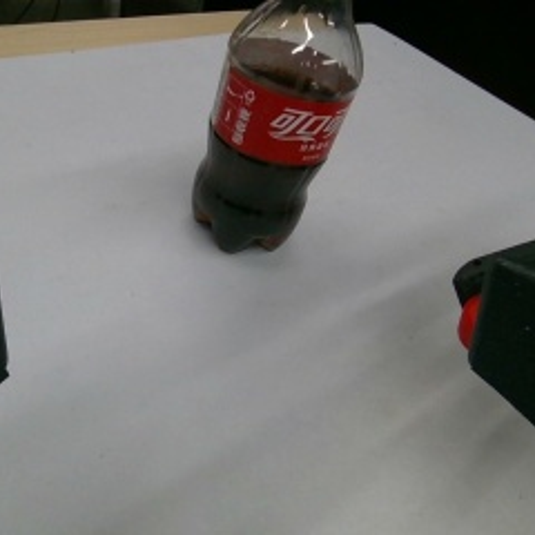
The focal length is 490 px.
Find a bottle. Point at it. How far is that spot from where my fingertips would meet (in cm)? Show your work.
Where the fingertips would meet: pixel (248, 276), depth ≈ 11.2 cm
Bottle: pixel (293, 72), depth ≈ 19.8 cm
Forward = object depth - fingertip depth = 19.8 - 11.2 = 8.6 cm
Right of the fingertips ≈ 2.6 cm
Down from the fingertips ≈ -8.2 cm
Straight-line distance = √(forward² + right² + down²) = √(8.6² + 2.6² + (-8.2)²) = 12.2 cm
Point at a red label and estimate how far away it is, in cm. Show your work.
Position in the image: (279, 128)
Edges: (217, 106), (336, 137)
Span in pixels = √((336 - 217)² + (137 - 106)²) = 123 px
Real span ≈ 5.6 cm
Distance = focal length · real span / span in pixels = 490 · 5.6 / 123 = 22.3 cm
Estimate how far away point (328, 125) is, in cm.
21.4
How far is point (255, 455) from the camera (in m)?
0.197
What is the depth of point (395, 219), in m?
0.325
